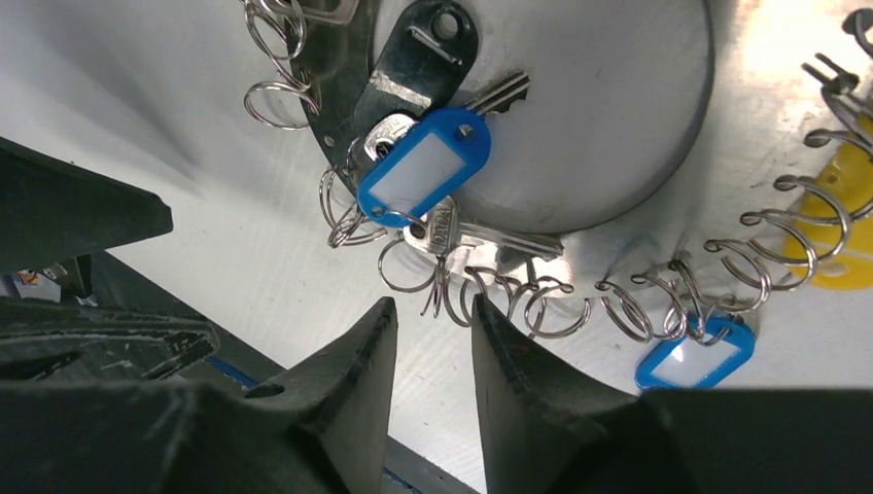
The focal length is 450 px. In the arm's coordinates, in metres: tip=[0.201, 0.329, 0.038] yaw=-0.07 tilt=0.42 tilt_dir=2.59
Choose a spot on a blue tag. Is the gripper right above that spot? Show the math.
Blue tag: pixel (438, 156)
Spot straight below the gripper: (452, 269)
Offset right in the picture ≈ -0.002 m
Offset up in the picture ≈ 0.049 m
Picture right, in the arm's axes = (cos(yaw), sin(yaw)) = (cos(-0.07), sin(-0.07)) = (0.998, -0.070)
Picture up, in the arm's axes = (-sin(yaw), cos(yaw)) = (0.070, 0.998)
Move = offset right × picture right + offset up × picture up = -0.002 × (0.998, -0.070) + 0.049 × (0.070, 0.998) = (0.001, 0.049) m
Goal = tip + move = (0.201, 0.329) + (0.001, 0.049) = (0.202, 0.378) m
Distance to move = √(0.001² + 0.049²) = 0.049 m
Lined up (within 0.02 m)? 0.049 ≥ 0.02, so no
